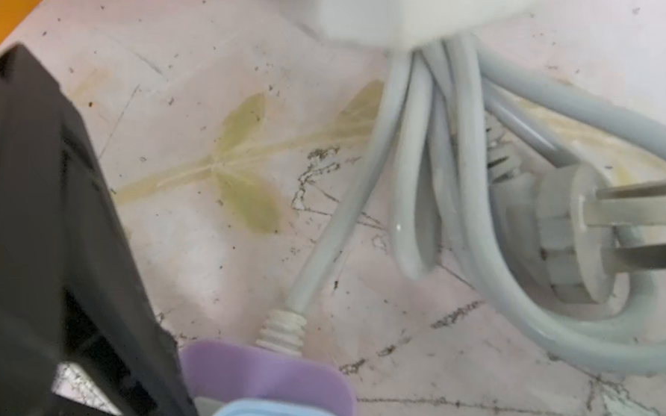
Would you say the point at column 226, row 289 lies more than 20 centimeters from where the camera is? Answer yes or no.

no

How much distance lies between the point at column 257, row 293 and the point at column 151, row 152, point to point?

6.3 centimeters

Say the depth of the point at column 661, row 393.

15.3 centimeters

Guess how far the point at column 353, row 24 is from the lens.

7.1 centimeters

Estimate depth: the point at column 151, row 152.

17.7 centimeters

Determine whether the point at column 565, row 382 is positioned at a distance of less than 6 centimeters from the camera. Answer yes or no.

no

